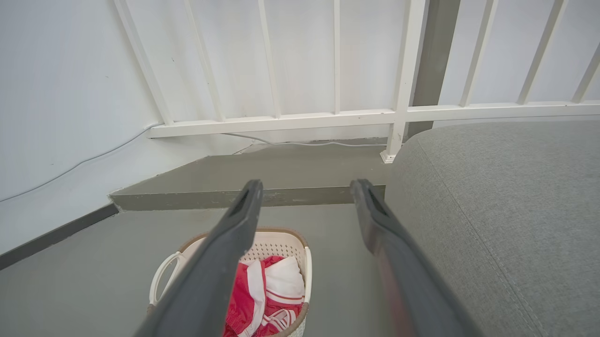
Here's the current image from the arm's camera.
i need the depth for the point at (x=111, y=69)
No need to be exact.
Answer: 67 cm.
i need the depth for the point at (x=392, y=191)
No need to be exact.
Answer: 49 cm.
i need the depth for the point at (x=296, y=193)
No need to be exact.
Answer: 75 cm.
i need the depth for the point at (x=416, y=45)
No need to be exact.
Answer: 63 cm.
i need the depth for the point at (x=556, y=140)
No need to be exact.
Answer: 34 cm.
